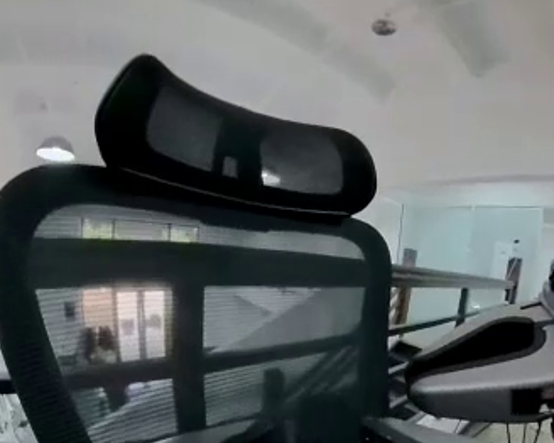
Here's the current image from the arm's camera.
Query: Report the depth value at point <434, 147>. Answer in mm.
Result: 3002 mm
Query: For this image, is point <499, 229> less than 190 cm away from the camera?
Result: No
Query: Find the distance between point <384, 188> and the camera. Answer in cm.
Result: 366.7 cm
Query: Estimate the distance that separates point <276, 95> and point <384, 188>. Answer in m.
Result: 2.202 m
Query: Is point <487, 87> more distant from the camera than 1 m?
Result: Yes
